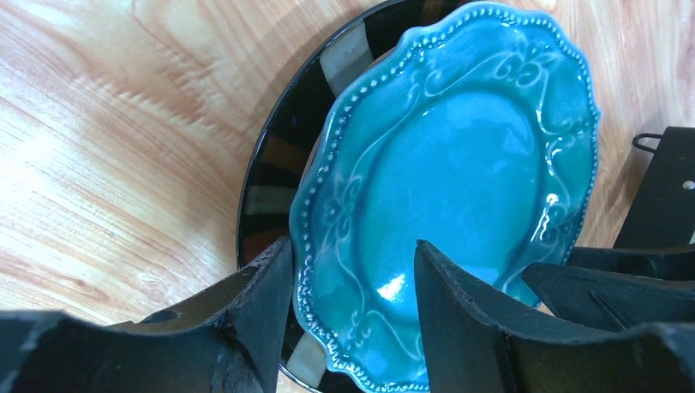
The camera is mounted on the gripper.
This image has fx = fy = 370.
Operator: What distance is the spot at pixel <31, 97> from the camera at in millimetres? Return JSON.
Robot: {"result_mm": 124}
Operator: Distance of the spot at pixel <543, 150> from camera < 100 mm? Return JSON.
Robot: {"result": false}
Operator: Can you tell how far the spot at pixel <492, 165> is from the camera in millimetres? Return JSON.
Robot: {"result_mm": 186}
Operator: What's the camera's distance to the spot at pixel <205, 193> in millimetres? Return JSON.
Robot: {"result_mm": 159}
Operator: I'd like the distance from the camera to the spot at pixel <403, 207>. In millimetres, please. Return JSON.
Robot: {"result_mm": 166}
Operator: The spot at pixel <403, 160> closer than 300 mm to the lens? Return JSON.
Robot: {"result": true}
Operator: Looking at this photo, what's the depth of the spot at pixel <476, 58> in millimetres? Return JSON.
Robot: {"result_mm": 149}
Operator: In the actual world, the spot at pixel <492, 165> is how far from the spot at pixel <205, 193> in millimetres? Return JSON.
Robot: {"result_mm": 137}
